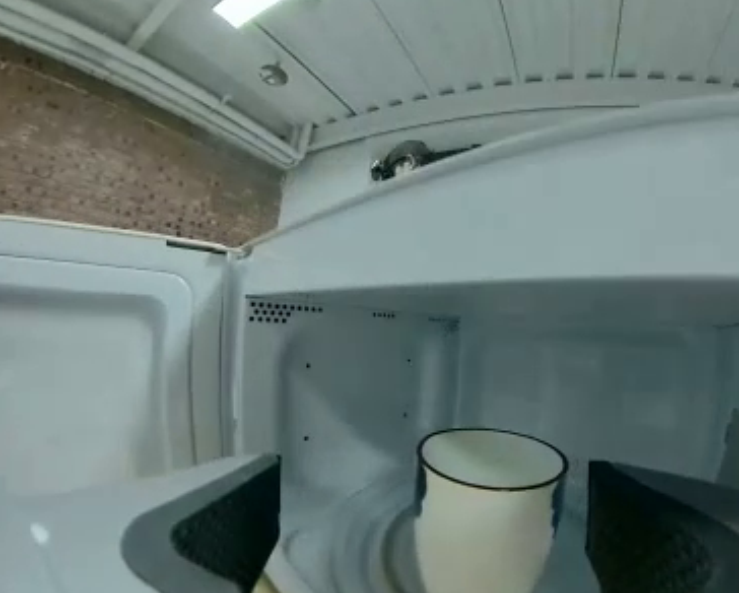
* **point (461, 185) or point (486, 362) in front:** point (461, 185)
* **measured depth of point (484, 364) (metres):** 0.333
* **lens-to-point (204, 368) distance (metres):** 0.196
* **point (293, 80) to point (484, 364) dist (metres):** 3.013
* **depth at point (650, 210) (metres):** 0.040
* **depth reading for point (293, 80) (metres):** 2.451
* **point (356, 533) range from camera (metres):** 0.197
